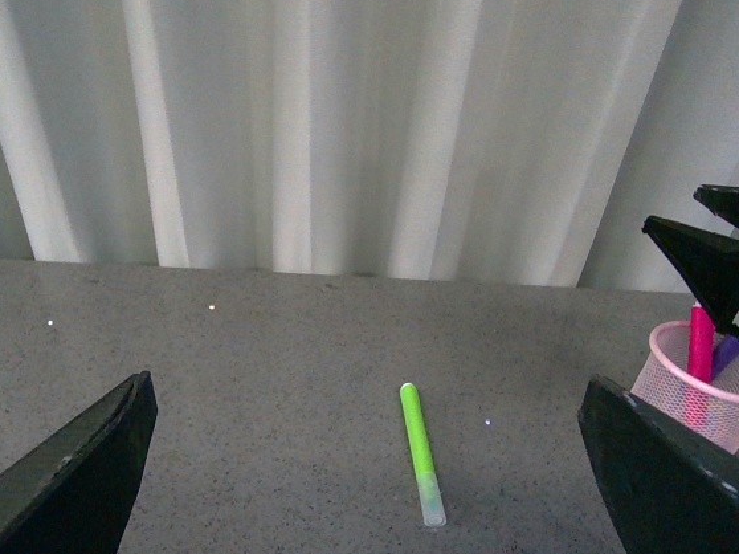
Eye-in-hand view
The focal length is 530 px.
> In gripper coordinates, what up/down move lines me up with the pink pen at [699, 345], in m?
Go 0.153 m down.
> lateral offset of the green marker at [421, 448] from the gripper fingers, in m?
Best guess: 0.075 m to the right.
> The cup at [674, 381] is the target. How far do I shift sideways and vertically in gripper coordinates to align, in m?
Shift 0.247 m to the right and 0.176 m down.
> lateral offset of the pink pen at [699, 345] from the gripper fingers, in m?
Best guess: 0.264 m to the right.
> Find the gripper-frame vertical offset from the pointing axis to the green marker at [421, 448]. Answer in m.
Move 0.247 m down.
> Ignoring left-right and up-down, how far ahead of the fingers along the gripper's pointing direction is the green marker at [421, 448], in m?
Approximately 0.216 m.
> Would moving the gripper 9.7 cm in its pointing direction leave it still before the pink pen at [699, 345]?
yes
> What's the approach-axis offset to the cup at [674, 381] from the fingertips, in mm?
Close to 210 mm.
